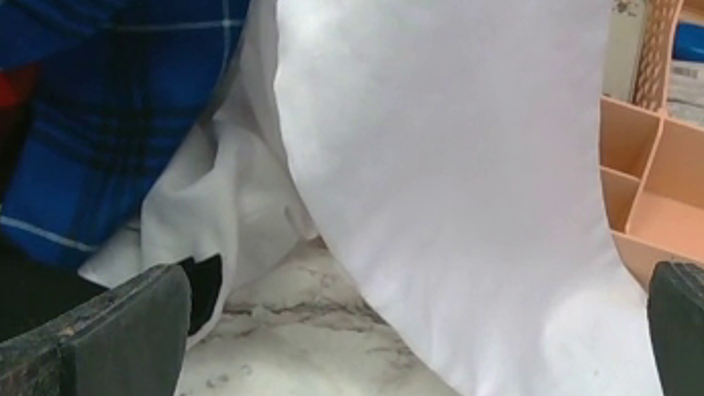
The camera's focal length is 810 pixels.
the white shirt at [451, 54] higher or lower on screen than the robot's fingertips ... higher
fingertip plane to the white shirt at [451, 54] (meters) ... 0.12
